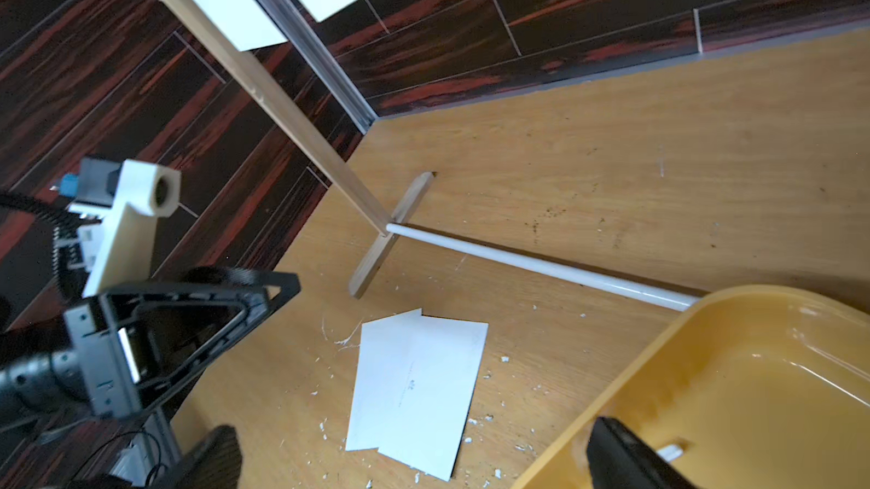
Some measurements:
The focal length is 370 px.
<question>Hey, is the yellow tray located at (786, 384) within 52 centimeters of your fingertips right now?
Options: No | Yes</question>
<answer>Yes</answer>
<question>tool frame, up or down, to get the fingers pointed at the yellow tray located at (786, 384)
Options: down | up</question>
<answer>down</answer>
